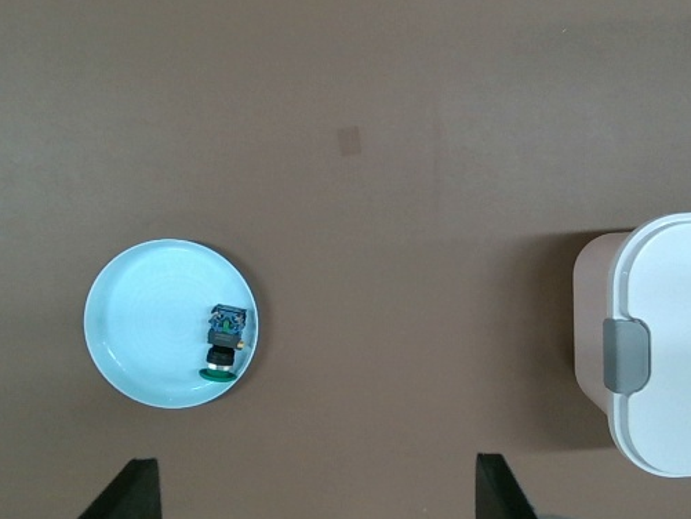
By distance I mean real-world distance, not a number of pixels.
pixel <473, 329>–pixel <411, 300> distance: 7.9 centimetres
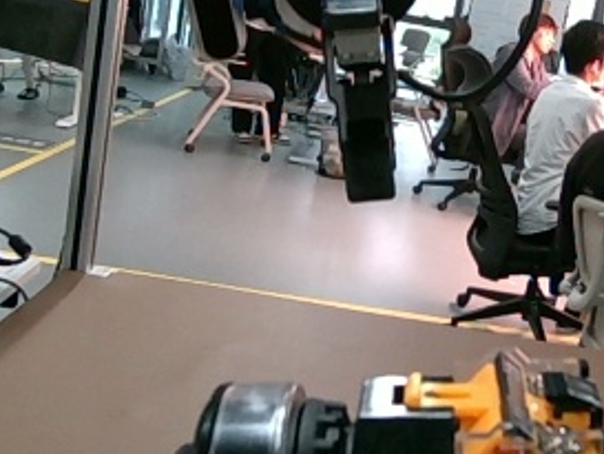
pixel <140, 390>–pixel <193, 351> distance: 13.6 centimetres
